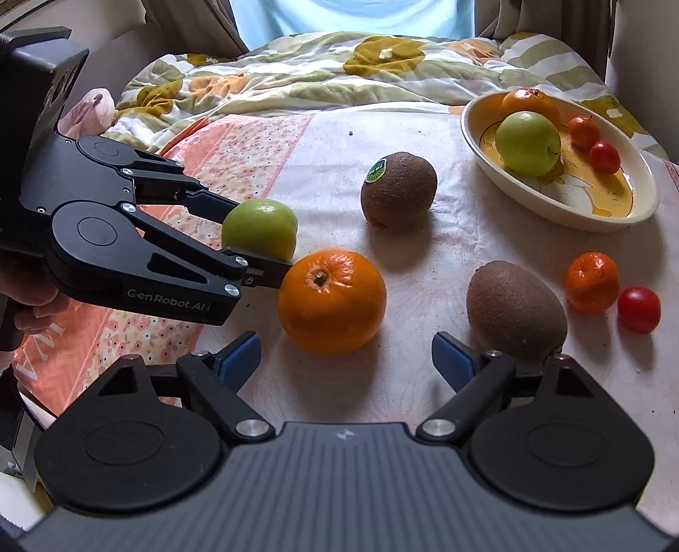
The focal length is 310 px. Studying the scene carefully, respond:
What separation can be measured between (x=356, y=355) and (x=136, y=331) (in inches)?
6.73

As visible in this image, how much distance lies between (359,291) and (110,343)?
0.688 ft

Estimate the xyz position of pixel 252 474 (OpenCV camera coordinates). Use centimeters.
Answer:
(-1.5, 3.6, 4.3)

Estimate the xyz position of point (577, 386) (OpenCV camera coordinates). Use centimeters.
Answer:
(6.7, 3.6, 6.7)

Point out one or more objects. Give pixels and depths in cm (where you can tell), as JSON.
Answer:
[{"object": "cream bowl", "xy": [593, 212]}, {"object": "small mandarin", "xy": [591, 283], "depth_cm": 14.0}, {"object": "plain kiwi", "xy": [515, 311], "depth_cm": 13.6}, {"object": "cherry tomato", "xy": [638, 309]}]

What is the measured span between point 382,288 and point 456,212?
10.2cm

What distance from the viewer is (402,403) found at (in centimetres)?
15.1

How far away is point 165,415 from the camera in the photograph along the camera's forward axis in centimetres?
5.4

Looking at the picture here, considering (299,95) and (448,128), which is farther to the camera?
(299,95)

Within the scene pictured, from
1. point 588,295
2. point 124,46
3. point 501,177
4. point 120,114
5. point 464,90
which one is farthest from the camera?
point 124,46

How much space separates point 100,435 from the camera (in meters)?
0.042

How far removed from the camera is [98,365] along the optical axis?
0.188 metres

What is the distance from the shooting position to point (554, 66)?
0.682 m

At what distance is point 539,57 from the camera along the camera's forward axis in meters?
0.716

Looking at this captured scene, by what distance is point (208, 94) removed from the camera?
2.851 ft

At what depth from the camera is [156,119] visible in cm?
82.4

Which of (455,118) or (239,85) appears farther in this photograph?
(239,85)

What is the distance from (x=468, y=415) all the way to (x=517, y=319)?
9.2cm
